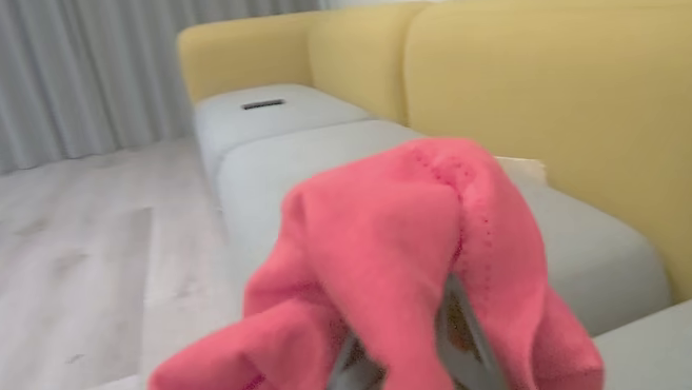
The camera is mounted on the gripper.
The image puts point (138, 51) at a depth of 342 centimetres.
From where the picture was taken, point (182, 265) is about 167 centimetres away.
Relative to the camera, point (153, 266) is deeper than point (552, 118) by 73 centimetres.
The camera depth at point (54, 229) is 217 centimetres.
